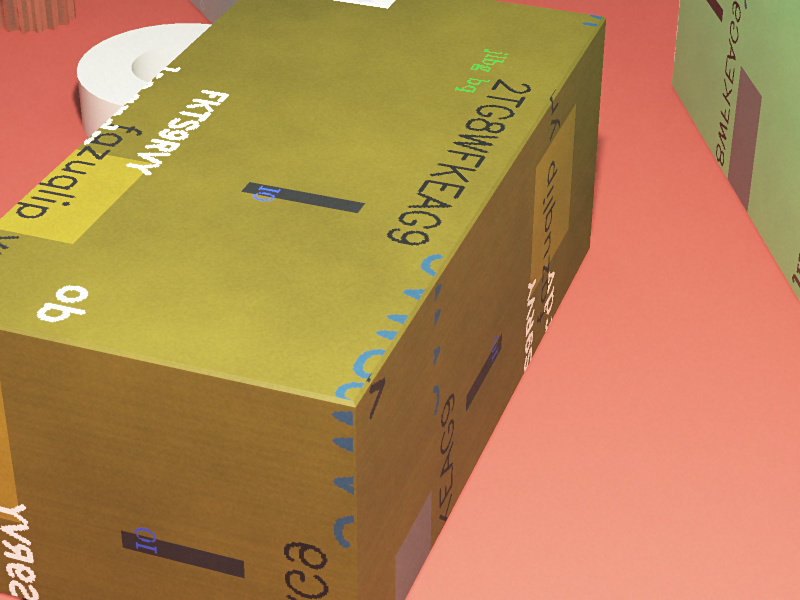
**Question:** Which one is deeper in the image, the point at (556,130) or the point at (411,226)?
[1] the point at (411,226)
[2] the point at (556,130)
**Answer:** 2

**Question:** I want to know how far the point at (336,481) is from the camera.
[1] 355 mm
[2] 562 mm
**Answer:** 1

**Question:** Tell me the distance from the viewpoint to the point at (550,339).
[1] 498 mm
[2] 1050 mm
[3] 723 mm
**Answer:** 1

